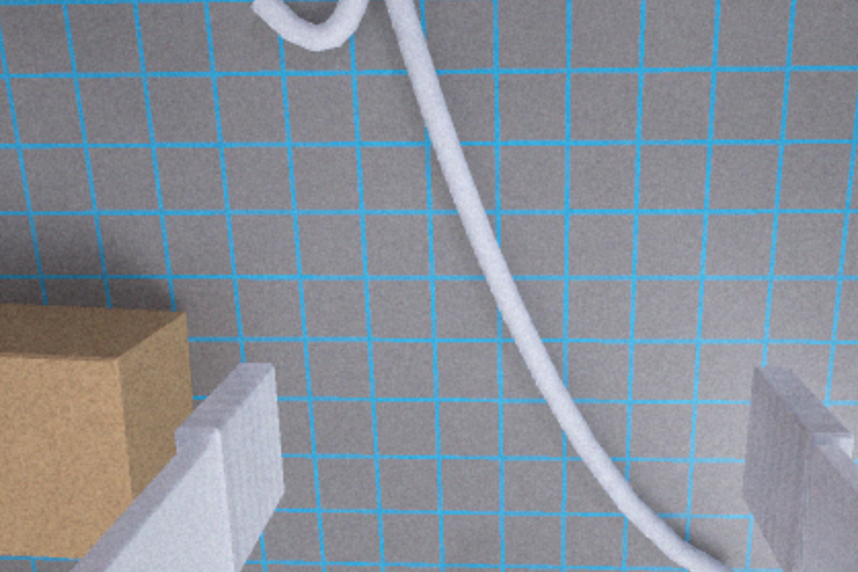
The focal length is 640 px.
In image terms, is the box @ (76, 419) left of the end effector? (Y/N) Y
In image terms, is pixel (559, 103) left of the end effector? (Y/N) N
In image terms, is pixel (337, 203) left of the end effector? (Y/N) Y
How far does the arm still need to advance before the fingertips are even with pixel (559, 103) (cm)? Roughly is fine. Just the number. 8
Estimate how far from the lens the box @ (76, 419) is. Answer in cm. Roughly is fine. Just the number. 16
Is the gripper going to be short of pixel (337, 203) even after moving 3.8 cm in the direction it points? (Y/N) Y
